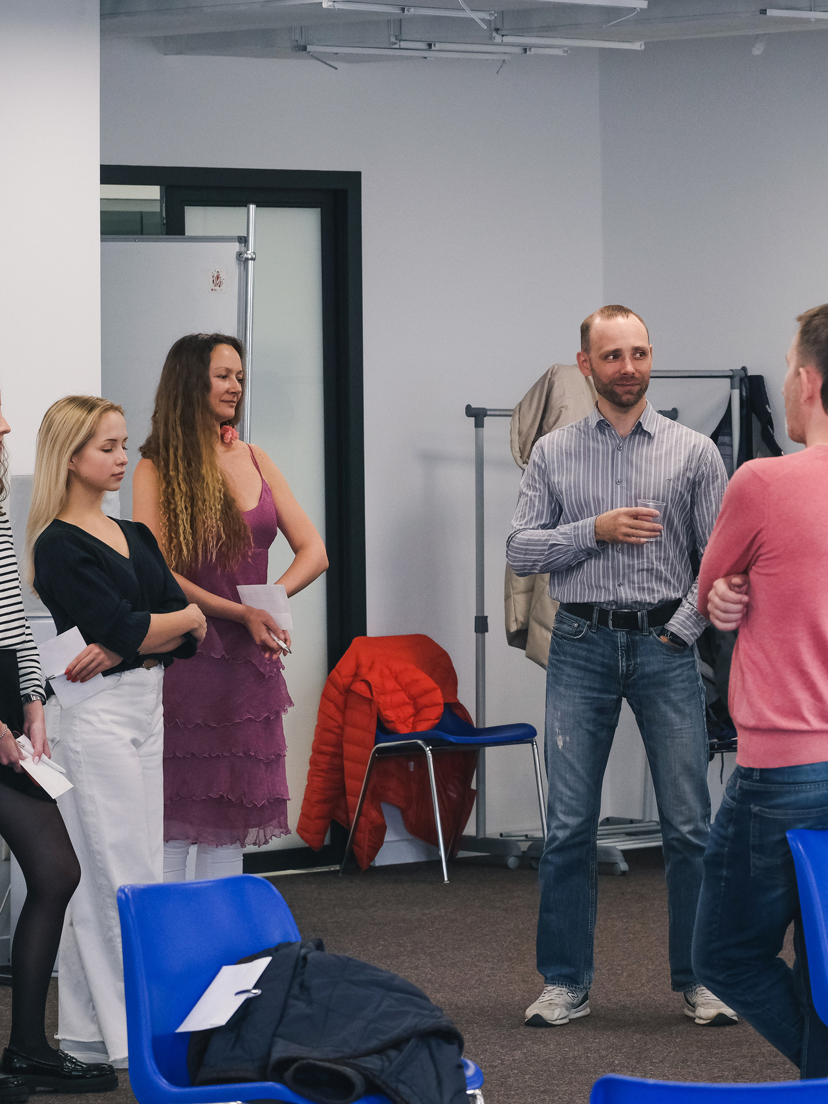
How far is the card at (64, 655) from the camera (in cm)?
1117.1
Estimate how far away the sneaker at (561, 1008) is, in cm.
1212.9
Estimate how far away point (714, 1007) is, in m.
12.038
